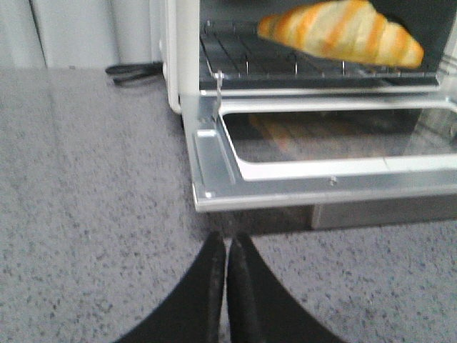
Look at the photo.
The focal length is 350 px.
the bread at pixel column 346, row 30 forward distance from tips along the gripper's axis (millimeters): 209
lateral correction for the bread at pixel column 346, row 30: right
